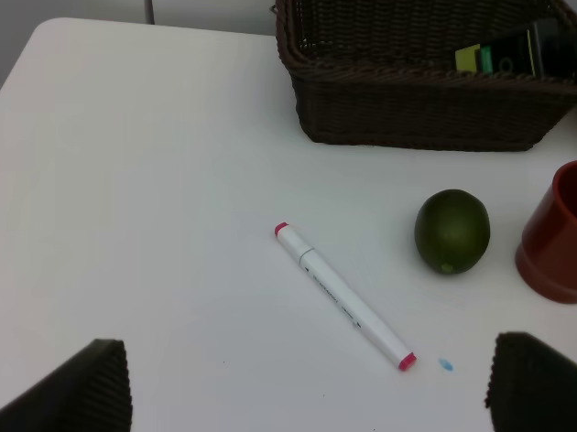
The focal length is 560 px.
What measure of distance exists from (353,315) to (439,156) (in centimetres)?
22.3

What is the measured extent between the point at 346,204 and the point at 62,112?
0.294 meters

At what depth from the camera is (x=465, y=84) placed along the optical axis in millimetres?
463

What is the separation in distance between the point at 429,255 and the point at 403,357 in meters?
0.090

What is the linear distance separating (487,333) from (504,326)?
1.7 cm

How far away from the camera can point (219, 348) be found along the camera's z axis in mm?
418

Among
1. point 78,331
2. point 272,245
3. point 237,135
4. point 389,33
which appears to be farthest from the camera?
point 389,33

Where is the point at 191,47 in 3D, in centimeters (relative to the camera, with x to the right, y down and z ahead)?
(-11.2, -19.5, 64.6)

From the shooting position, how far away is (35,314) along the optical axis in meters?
0.417

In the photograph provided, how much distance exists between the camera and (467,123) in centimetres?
52.6

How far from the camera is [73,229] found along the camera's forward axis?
18.46 inches

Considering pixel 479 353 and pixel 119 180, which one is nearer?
pixel 479 353

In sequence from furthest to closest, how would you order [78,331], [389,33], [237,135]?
[389,33] > [237,135] > [78,331]

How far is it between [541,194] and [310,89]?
0.839ft

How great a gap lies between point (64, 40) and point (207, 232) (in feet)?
1.017

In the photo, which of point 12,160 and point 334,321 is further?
point 12,160

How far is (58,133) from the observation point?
0.536 metres

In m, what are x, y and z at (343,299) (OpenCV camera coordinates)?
(0.044, 0.066, 0.442)

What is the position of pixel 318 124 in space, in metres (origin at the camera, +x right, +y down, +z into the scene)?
(0.029, -0.088, 0.537)

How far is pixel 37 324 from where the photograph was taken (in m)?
0.412

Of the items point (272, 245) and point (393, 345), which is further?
point (272, 245)

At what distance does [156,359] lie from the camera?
1.333 feet

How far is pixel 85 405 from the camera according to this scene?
9.1 centimetres
